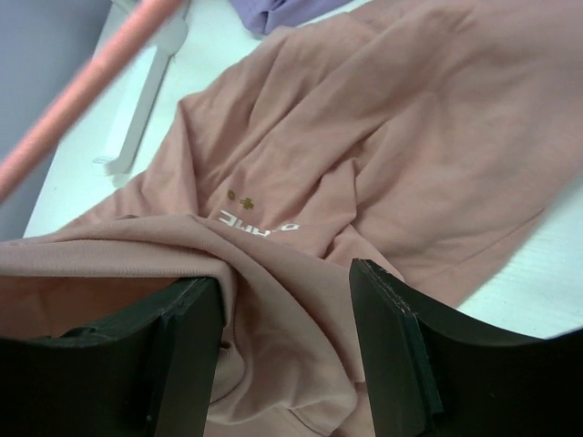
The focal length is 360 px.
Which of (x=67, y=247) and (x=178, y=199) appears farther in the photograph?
(x=178, y=199)

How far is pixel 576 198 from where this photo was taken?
0.195 meters

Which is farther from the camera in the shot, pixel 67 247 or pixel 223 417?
pixel 223 417

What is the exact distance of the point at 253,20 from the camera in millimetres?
343

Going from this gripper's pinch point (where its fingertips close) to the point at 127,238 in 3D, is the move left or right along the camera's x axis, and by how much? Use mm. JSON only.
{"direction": "left", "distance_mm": 54}

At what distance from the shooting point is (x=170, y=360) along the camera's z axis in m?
0.081

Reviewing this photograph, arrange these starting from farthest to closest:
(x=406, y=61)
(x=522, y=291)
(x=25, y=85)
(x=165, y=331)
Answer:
(x=25, y=85) > (x=406, y=61) > (x=522, y=291) > (x=165, y=331)

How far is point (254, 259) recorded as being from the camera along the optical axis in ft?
0.468

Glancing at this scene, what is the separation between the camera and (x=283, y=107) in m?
0.286

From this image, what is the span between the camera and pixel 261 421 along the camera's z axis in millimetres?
204

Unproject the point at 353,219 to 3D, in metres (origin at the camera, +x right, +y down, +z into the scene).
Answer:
(0.043, 0.002, 0.236)

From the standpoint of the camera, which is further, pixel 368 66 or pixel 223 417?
pixel 368 66

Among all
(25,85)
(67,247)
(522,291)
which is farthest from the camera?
(25,85)

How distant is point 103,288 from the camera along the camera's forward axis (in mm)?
131

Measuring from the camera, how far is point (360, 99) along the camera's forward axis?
0.257 meters

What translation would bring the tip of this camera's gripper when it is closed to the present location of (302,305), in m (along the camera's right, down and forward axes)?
(0.006, 0.019, 0.011)

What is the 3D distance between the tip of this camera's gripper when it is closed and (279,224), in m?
0.114

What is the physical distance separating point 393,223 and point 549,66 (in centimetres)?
12.1

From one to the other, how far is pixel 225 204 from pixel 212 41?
225 mm

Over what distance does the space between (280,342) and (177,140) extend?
196 millimetres

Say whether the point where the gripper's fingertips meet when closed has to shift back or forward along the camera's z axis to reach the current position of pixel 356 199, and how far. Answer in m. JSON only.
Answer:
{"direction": "forward", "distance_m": 0.093}

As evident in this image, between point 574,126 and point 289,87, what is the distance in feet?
0.612

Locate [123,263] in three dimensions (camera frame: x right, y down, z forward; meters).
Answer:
(-0.052, 0.015, 0.113)

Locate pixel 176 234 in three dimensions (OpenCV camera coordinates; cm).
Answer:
(-3.8, 0.6, 12.2)

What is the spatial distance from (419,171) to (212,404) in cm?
17.7

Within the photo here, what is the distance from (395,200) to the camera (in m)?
0.231

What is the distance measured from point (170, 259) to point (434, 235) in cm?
16.0
